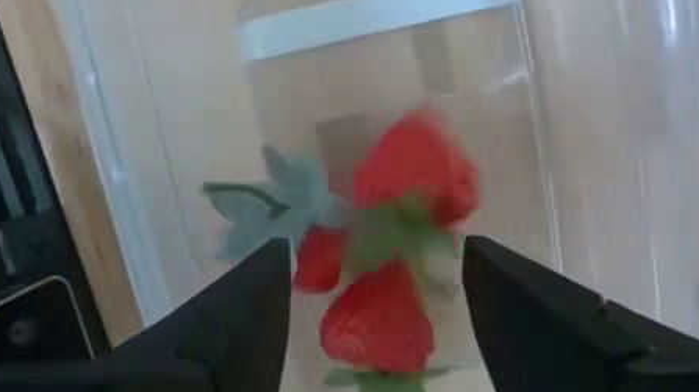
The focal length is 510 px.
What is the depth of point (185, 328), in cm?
6.6
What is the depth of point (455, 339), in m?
0.16
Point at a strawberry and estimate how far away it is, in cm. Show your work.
Position in the image: (379, 319)
Edge pixels: (324, 349), (424, 308)
Size in pixels = √((424 − 324)² + (349 − 308)²) = 108 px
Physical size ≈ 2.9 cm
Depth = focal length × physical size / size in pixels = 510 × 2.9 / 108 = 13.7 cm
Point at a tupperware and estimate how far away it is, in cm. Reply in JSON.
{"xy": [610, 119], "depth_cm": 14.0}
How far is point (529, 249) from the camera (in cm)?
15.1
